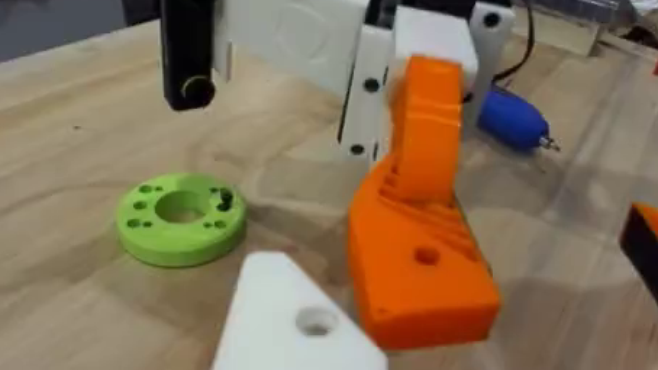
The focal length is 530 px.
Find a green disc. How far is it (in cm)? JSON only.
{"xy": [183, 211], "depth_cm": 40.0}
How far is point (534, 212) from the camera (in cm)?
47.2
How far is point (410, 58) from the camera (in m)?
0.20
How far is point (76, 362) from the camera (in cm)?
29.9
